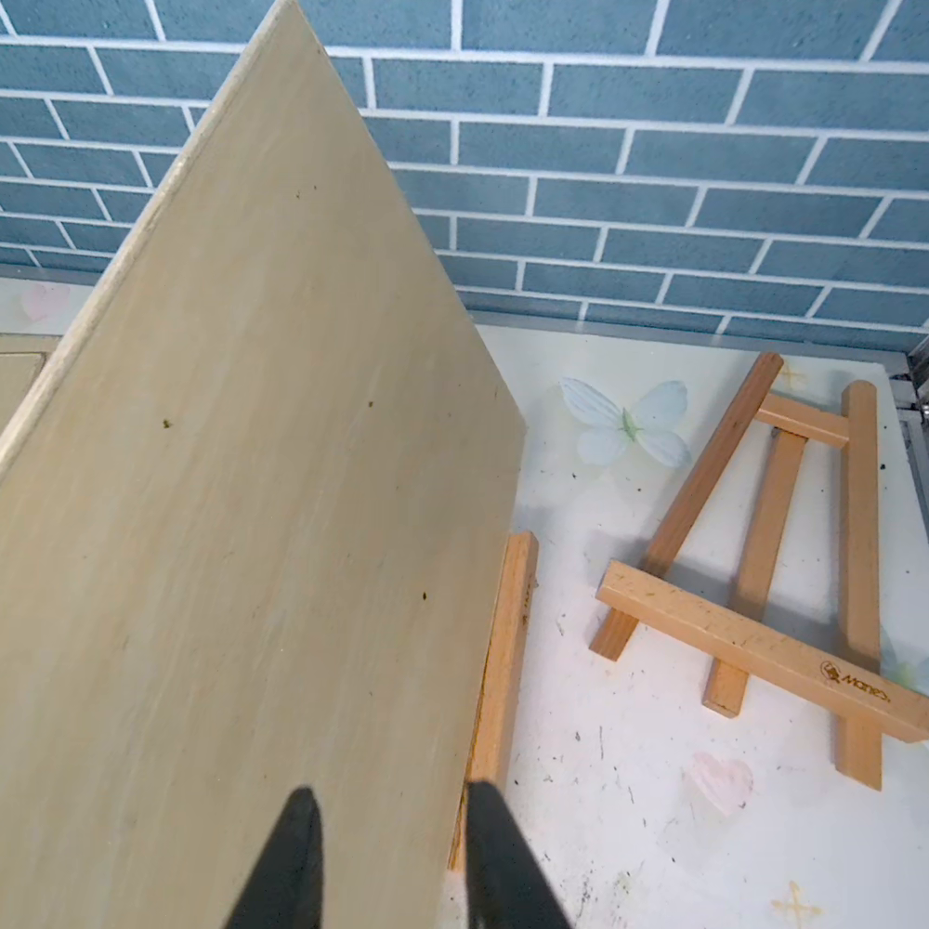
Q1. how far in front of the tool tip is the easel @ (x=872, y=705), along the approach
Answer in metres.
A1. 0.208

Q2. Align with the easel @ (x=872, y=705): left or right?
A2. right

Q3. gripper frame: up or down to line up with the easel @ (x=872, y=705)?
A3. down

